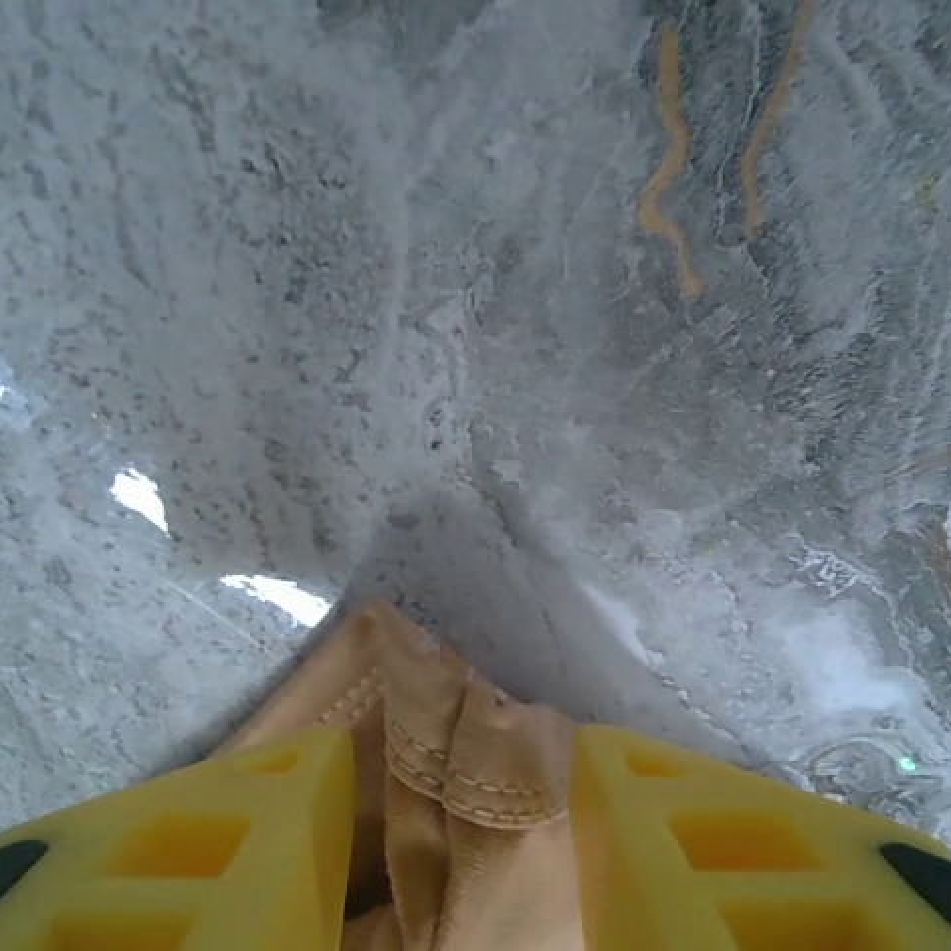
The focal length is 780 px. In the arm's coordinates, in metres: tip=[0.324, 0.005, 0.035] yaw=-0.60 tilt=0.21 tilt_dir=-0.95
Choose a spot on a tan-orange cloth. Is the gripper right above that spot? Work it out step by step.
Tan-orange cloth: at (464, 866)
Going straight down, the gripper lands at: (454, 742)
Error right in the image ≈ 0.000 m
Error up in the image ≈ -0.014 m
Image right, in the arm's axes = (cos(yaw), sin(yaw)) = (cos(-0.60), sin(-0.60)) = (0.825, -0.565)
Image up, in the arm's axes = (-sin(yaw), cos(yaw)) = (0.565, 0.825)
Move = error right * image right + error up * image up = 0.000 * (0.825, -0.565) + (-0.014) * (0.565, 0.825) = (-0.008, -0.012) m
Goal = tip + move = (0.324, 0.005) + (-0.008, -0.012) = (0.316, -0.007) m
Length of the move = sqrt((-0.008)^2 + (-0.012)^2) = 0.014 m
Lined up (within 0.02 m)? 0.014 < 0.02, so yes
